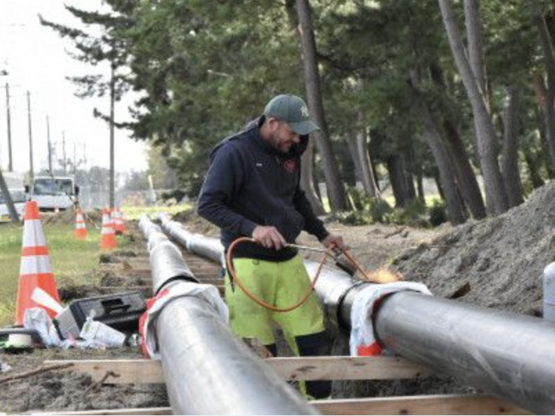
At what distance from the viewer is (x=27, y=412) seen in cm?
498

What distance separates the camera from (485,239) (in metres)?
10.2

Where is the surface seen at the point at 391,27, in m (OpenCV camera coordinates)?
(2.32, -3.66, 20.77)

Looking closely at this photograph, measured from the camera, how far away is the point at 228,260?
5.91m

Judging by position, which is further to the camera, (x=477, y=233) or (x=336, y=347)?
(x=477, y=233)

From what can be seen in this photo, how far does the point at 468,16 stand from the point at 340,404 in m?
14.2

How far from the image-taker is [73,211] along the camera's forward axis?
144ft

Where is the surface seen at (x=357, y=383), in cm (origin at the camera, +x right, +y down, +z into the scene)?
(55, 120, 700)

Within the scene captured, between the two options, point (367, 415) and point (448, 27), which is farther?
point (448, 27)

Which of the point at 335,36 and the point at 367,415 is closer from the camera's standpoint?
the point at 367,415

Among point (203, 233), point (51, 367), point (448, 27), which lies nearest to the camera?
point (51, 367)

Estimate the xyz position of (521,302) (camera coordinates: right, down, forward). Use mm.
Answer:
(1736, 671, 7270)

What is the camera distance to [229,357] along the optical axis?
4021mm

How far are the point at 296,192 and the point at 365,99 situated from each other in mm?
14625

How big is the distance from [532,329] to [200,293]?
2.21m

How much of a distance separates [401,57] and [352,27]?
130cm

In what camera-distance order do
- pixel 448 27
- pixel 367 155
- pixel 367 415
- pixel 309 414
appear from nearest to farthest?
pixel 309 414, pixel 367 415, pixel 448 27, pixel 367 155

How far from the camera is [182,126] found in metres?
45.9

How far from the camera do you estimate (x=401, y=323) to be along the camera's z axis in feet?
17.4

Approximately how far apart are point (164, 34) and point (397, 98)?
1470cm

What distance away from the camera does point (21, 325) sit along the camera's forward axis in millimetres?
8099

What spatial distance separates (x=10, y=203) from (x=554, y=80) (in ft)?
93.1

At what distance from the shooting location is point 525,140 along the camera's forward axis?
38.1m
